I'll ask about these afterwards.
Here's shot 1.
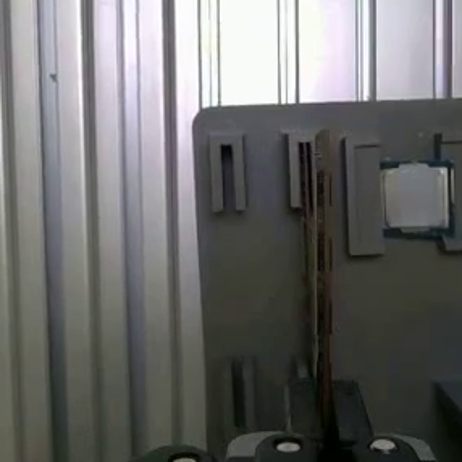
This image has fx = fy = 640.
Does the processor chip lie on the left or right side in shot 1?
right

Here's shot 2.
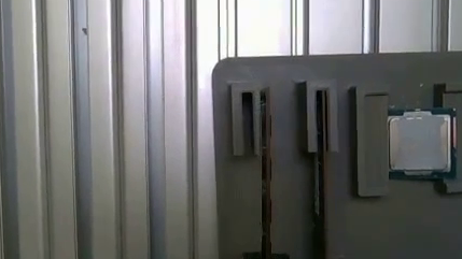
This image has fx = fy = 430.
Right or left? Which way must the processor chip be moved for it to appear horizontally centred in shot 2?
left

